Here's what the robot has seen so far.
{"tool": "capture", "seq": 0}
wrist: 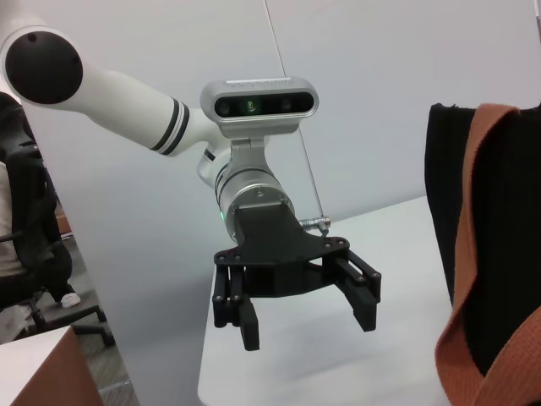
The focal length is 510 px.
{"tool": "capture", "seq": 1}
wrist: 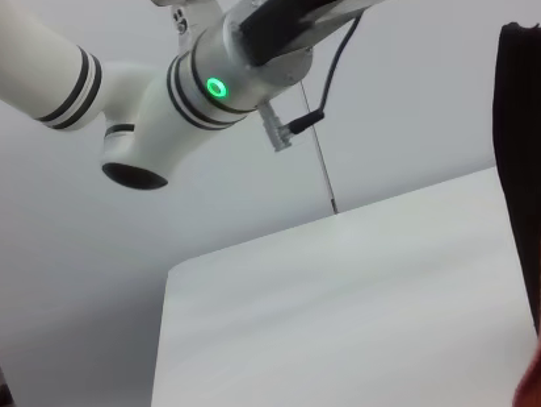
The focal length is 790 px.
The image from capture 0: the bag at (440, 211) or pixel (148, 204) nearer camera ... the bag at (440, 211)
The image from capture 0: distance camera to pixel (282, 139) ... 33.7 in
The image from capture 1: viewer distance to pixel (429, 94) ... 34.7 in
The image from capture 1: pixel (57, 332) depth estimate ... 35.6 in
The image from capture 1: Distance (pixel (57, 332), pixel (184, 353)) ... 11.9 in
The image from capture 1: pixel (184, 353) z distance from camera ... 25.8 in
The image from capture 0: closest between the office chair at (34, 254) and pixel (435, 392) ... pixel (435, 392)
